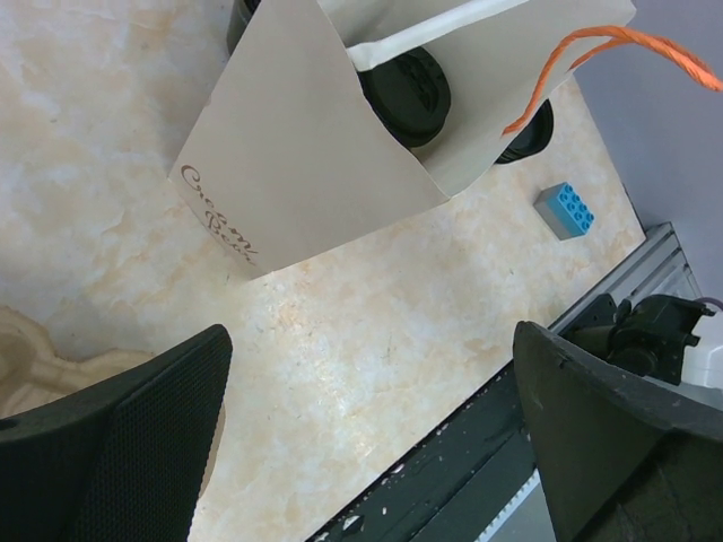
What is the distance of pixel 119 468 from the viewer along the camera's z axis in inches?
3.32

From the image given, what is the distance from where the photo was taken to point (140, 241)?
39.3cm

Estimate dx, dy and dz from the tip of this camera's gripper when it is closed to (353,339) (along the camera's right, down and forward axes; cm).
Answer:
(-1.1, 4.6, 32.2)

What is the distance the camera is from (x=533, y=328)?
13.7 cm

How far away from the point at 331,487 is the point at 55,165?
35.0 cm

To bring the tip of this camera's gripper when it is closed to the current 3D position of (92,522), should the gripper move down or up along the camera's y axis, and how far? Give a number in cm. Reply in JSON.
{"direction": "down", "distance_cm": 2.0}

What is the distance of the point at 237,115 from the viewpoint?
0.268 m

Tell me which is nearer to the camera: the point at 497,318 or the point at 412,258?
the point at 412,258

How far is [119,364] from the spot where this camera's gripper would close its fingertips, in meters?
0.223

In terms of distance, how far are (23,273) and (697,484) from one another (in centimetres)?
40.9

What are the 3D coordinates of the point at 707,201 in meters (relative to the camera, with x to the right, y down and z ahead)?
(0.512, -0.103, 0.704)

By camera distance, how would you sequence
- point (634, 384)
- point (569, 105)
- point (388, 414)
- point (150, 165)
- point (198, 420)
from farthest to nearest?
point (569, 105) → point (388, 414) → point (150, 165) → point (198, 420) → point (634, 384)

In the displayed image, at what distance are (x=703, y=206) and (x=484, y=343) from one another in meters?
0.446

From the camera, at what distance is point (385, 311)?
0.492 meters

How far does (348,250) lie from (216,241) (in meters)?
0.127

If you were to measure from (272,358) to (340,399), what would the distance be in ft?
0.251

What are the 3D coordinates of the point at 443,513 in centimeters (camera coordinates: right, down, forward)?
(8.1, 24.1, 48.1)

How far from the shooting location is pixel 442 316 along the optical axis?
525mm

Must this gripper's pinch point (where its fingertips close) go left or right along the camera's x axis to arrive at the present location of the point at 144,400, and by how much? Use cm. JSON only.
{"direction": "left", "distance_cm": 4.5}

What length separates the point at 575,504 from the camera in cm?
10.3

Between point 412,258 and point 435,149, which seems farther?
point 412,258

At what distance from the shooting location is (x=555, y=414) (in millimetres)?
114

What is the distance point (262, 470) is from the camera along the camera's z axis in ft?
1.351

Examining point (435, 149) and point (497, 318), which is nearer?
point (435, 149)

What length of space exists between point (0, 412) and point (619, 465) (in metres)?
0.320

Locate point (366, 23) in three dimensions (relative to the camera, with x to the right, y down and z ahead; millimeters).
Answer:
(4, -195, 383)

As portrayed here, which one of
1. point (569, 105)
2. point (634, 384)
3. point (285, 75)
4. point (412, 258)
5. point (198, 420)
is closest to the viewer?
point (634, 384)
